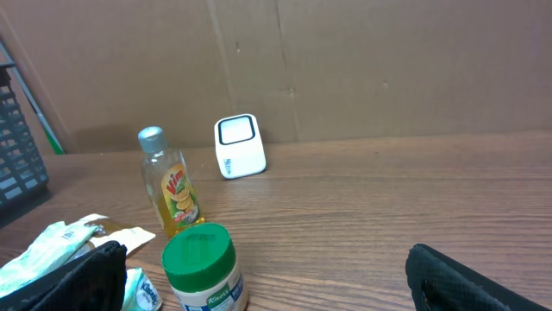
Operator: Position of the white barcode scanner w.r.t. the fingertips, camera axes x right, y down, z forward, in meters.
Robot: -0.067, -0.056, 0.441
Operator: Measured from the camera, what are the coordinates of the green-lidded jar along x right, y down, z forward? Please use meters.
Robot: -0.065, 0.094, 0.249
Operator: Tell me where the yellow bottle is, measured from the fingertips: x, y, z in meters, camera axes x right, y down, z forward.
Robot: -0.137, 0.009, 0.274
